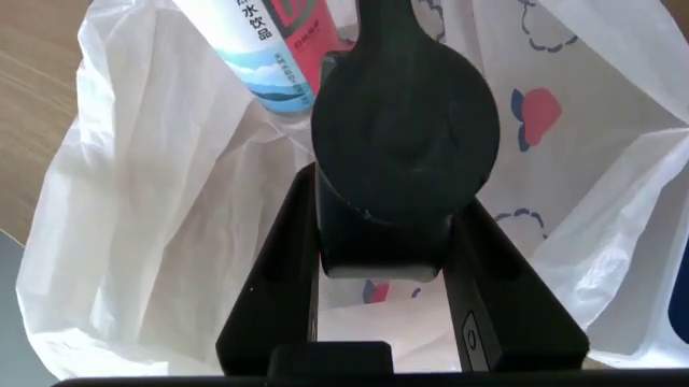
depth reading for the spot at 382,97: 67 mm.
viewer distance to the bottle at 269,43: 142 mm.
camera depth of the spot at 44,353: 142 mm.
